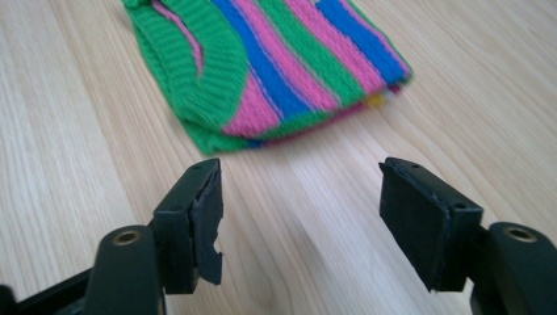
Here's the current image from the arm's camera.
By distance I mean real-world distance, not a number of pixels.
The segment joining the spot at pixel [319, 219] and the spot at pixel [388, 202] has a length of 4.9 cm.
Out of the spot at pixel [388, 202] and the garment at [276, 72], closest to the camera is the spot at pixel [388, 202].
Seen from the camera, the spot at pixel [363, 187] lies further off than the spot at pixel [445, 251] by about 8.2 cm.
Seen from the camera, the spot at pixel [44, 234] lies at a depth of 11.6 cm.
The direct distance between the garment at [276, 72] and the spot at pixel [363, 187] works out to 8.1 cm.
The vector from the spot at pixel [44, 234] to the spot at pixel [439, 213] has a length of 14.5 cm.
